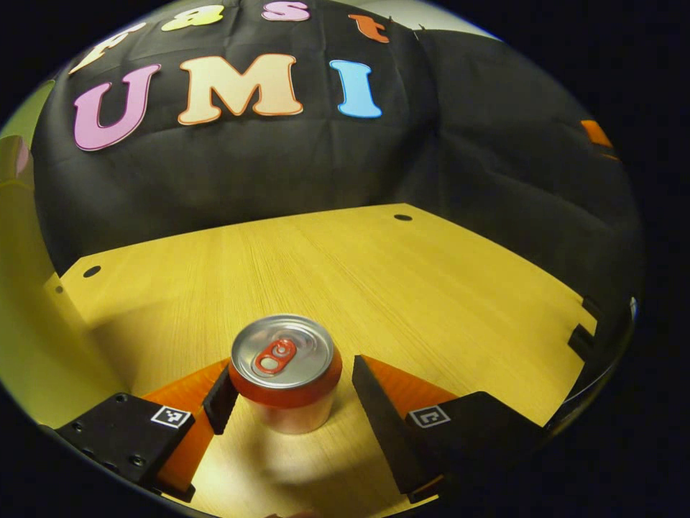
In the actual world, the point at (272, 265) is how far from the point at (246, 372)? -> about 299 millimeters
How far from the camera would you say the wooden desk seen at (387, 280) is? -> about 351 millimeters
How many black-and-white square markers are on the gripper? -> There are two black-and-white square markers on the gripper.
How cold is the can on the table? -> I can't tell how cold the can is from a photo.
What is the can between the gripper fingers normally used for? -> It is normally used for holding a drink.
